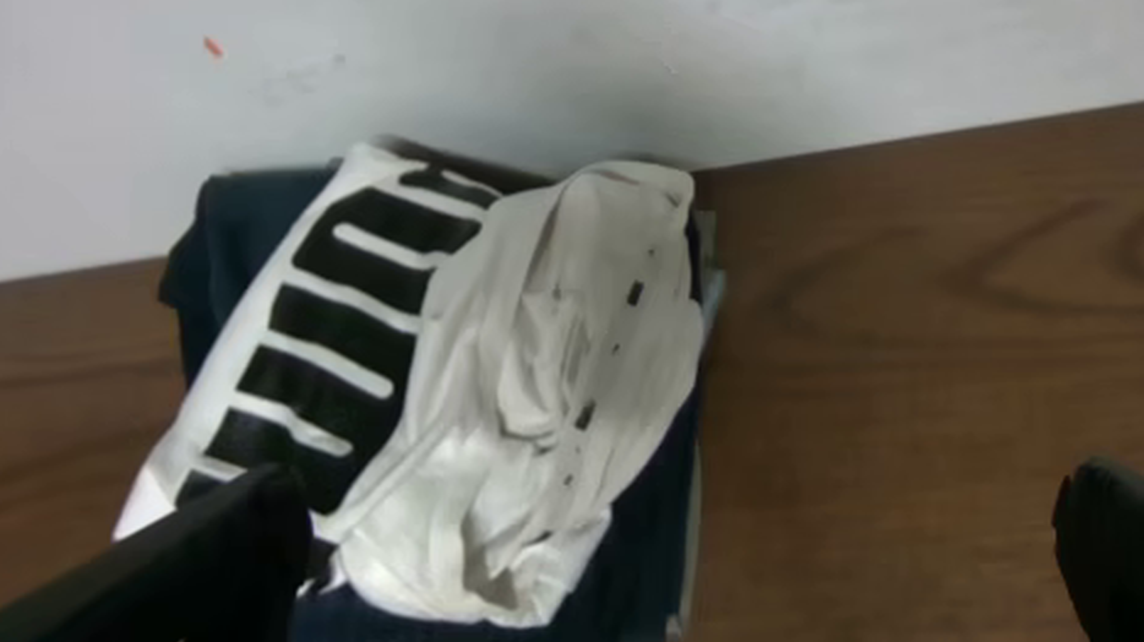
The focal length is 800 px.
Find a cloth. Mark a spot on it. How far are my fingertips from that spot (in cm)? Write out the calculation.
Where the fingertips would meet: at (676, 503), depth ≈ 9.5 cm
Cloth: at (562, 339), depth ≈ 33.7 cm
Forward = object depth - fingertip depth = 33.7 - 9.5 = 24.2 cm
Right of the fingertips ≈ -5.1 cm
Down from the fingertips ≈ 1.6 cm
Straight-line distance = √(forward² + right² + down²) = √(24.2² + (-5.1)² + 1.6²) = 24.8 cm
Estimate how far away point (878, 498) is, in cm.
40.7
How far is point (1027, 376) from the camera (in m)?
0.431
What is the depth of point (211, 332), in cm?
41.4
